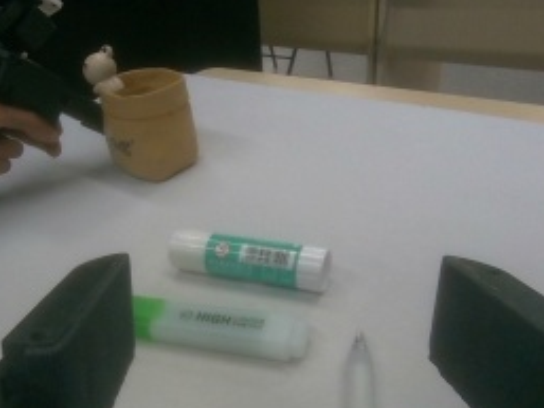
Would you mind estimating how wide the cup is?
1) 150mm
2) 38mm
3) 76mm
3
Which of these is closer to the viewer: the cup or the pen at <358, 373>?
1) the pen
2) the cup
1
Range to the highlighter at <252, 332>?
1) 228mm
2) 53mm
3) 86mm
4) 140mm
1
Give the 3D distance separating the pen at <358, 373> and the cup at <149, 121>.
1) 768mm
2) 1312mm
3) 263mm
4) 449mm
3
